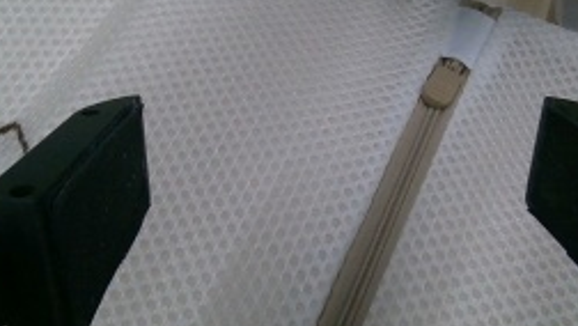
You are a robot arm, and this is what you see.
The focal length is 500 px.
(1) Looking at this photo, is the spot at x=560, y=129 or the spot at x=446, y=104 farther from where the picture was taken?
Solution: the spot at x=446, y=104
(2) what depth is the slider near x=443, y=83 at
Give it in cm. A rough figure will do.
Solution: approximately 18cm
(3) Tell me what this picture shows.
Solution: A long, narrow tan object with ridges along its length and a clear or whitish section near its far end lies on white mesh material between two dark gripper fingers.
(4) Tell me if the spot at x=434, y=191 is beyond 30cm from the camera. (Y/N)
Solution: N
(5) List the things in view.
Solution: Dark gripper fingers, long tan object, white mesh material
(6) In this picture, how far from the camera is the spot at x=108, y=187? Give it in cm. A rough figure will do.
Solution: approximately 8cm
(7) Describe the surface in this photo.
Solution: It is a white, mesh-like fabric with a pattern of small holes.
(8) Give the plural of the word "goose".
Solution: Geese
